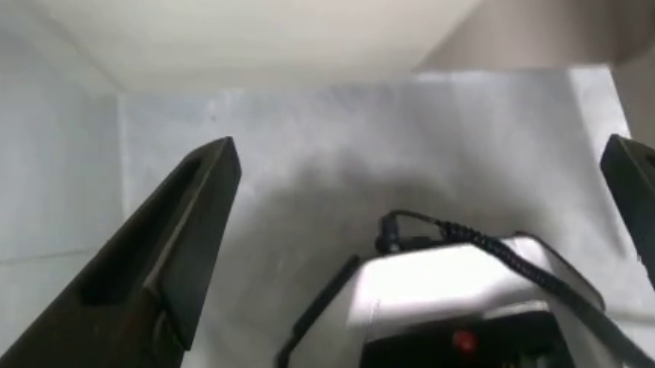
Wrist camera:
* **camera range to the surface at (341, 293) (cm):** 60
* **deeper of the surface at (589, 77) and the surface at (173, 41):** surface at (589, 77)
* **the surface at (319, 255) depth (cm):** 83
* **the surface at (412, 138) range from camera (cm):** 86
